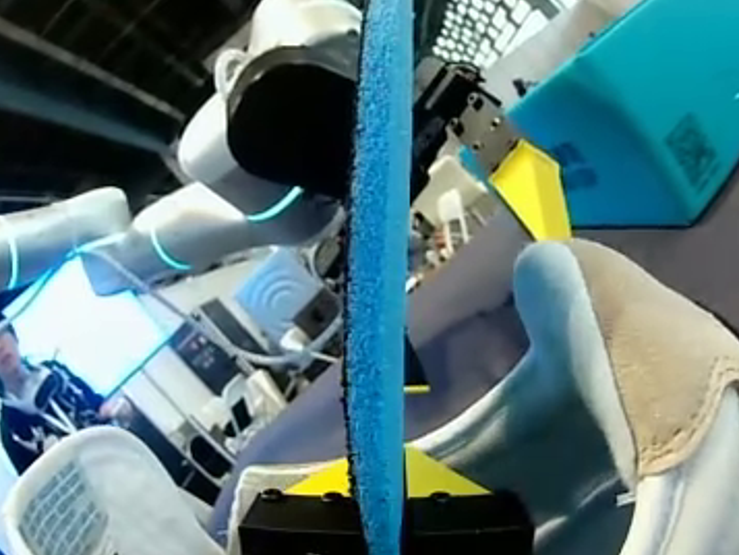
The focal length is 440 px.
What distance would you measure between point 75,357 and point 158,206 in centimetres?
152.5

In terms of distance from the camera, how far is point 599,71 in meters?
0.230

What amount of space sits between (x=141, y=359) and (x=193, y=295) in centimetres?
354.2

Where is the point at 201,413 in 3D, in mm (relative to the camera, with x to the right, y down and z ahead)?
(-1602, 1272, 3787)

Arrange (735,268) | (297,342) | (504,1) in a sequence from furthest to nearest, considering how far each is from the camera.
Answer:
(504,1) → (297,342) → (735,268)

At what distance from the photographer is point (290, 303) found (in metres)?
3.140

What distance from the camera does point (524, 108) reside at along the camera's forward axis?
33.5cm

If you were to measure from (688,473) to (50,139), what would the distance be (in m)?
6.104

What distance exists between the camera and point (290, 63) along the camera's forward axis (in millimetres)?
178

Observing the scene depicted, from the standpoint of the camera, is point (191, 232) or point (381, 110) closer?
point (381, 110)

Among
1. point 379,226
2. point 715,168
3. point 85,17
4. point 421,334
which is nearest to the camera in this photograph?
point 379,226

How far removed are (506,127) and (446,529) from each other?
0.138 metres

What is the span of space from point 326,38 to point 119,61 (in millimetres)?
5814

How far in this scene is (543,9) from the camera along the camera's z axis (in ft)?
17.283

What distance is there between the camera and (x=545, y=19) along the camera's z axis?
5.359m

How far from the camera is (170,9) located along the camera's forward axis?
4.281m

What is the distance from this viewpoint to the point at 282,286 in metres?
3.198

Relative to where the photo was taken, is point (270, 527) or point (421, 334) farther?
point (421, 334)

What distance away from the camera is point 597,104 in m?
0.251

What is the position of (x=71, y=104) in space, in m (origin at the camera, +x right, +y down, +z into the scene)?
(-3.628, -2.108, 4.081)

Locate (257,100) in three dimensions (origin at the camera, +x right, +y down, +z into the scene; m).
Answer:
(-0.052, -0.081, 0.185)

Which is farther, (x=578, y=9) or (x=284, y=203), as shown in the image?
(x=578, y=9)

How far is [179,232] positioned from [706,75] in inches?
21.89
